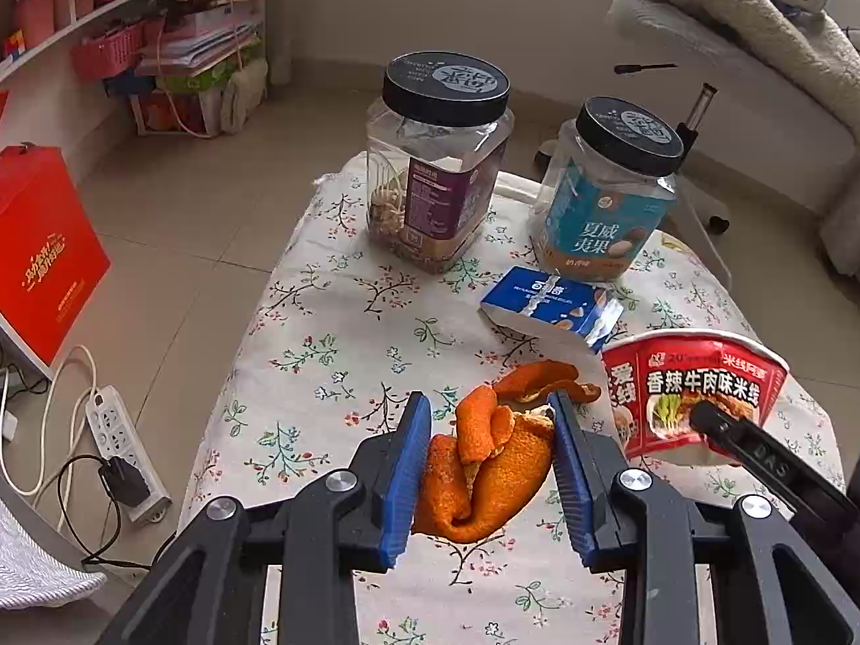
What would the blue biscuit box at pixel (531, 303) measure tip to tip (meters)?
0.111 m
